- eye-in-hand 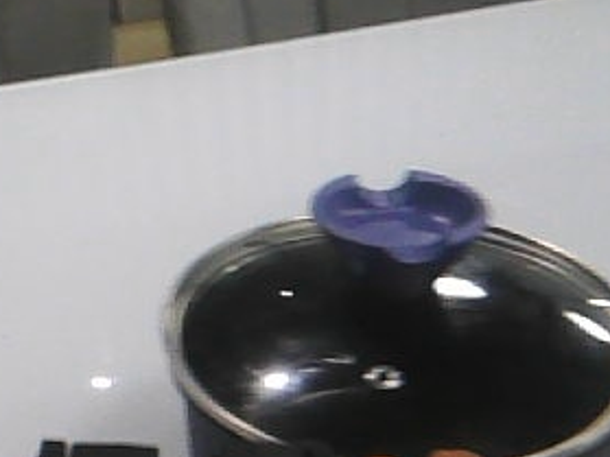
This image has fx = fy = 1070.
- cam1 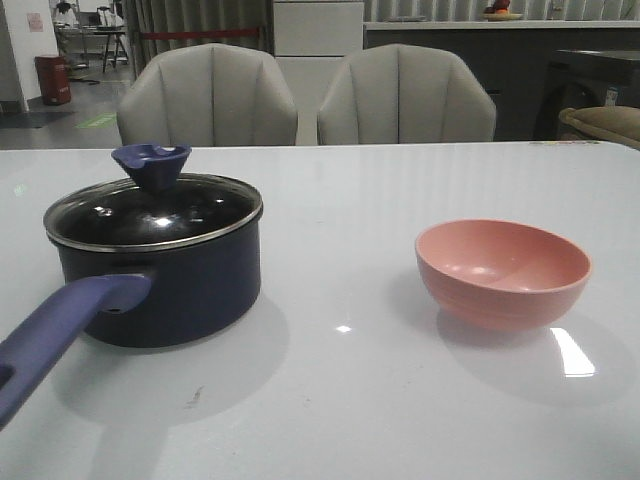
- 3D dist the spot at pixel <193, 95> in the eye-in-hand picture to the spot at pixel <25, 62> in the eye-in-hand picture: 51.2 cm
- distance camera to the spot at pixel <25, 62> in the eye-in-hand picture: 128.5 cm
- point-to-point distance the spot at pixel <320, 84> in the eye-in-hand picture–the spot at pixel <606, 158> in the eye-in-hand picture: 23.5 cm
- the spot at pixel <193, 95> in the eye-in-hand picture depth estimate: 85.0 cm
